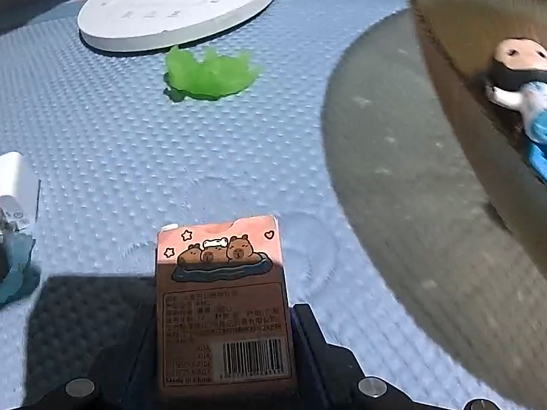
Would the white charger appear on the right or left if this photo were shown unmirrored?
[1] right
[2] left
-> 2
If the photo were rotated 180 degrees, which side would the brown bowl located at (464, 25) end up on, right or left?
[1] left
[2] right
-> 1
